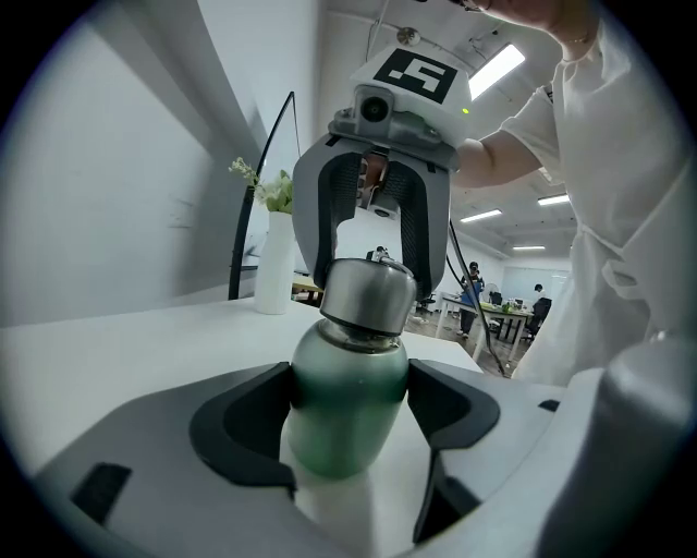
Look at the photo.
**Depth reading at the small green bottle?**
8.0cm

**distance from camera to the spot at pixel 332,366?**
8.3cm

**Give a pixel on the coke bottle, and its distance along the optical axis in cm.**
I can't tell, because I don't see any coke bottle.

